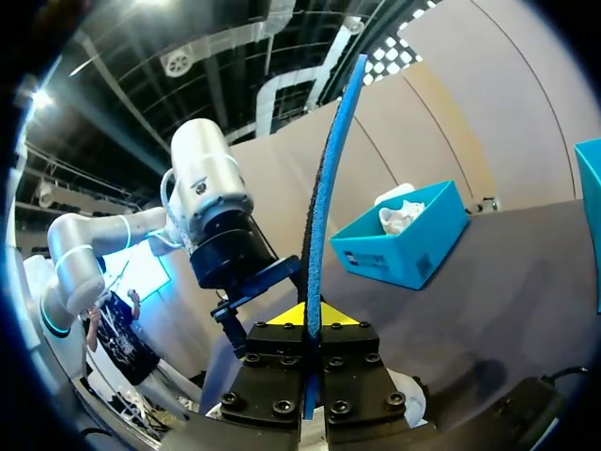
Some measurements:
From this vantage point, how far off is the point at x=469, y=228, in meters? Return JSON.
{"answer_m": 0.435}

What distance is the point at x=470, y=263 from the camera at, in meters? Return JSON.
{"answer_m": 0.328}

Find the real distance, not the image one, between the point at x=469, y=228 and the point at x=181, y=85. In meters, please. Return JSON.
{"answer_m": 4.763}

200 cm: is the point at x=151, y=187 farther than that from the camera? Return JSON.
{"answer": true}

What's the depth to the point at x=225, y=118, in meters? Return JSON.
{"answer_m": 4.201}

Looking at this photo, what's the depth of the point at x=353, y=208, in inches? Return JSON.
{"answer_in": 75.9}

